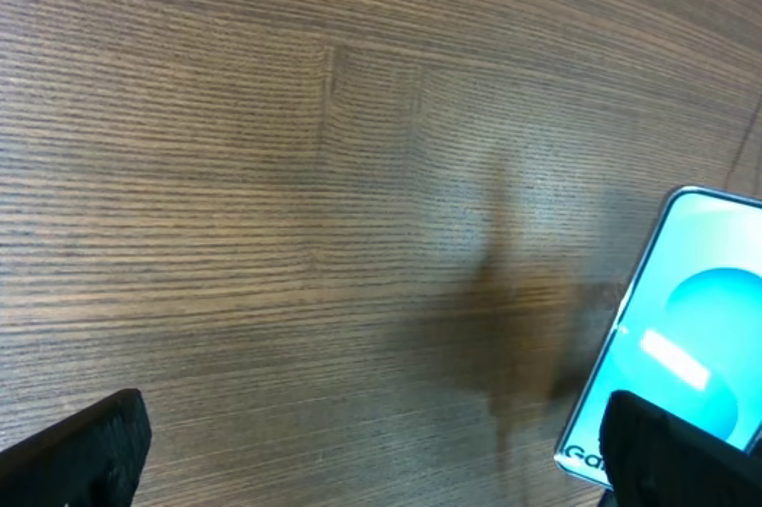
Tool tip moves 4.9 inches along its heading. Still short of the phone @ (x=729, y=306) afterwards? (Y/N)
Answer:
N
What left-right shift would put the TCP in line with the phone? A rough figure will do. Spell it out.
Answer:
right by five inches
